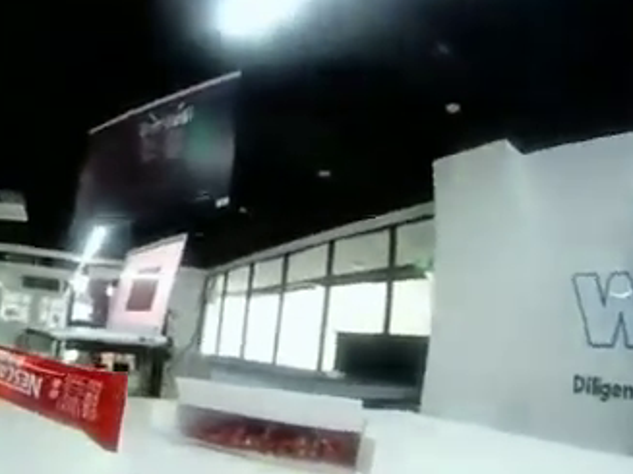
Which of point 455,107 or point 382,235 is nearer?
point 455,107

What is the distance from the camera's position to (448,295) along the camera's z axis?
285.0 centimetres

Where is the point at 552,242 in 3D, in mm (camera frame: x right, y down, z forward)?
(1685, -78, 2583)

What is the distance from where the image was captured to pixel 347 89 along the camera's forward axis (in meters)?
2.628

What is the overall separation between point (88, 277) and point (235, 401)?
4.627m

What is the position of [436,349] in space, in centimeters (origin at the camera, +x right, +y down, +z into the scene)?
(88.6, 75.2, 279.6)

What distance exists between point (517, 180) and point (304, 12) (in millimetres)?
1811

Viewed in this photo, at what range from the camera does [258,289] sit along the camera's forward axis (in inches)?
207.48

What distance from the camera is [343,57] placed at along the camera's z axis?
92.53 inches

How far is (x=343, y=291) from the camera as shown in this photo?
14.453 feet

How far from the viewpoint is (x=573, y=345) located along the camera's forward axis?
2.286 metres

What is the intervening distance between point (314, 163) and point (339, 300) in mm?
1613

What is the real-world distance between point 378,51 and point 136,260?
1949mm

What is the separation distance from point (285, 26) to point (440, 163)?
1645 millimetres

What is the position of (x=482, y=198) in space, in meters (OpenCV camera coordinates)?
(1.220, -0.341, 2.839)

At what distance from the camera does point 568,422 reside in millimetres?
2124

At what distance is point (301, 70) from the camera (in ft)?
8.108

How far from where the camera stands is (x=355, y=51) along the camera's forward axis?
2.294m

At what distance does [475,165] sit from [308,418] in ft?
9.499

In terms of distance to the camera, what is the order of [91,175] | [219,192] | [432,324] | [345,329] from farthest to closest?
[345,329] → [432,324] → [91,175] → [219,192]

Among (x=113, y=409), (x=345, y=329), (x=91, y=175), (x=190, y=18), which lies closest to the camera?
(x=113, y=409)

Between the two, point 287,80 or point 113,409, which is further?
point 287,80
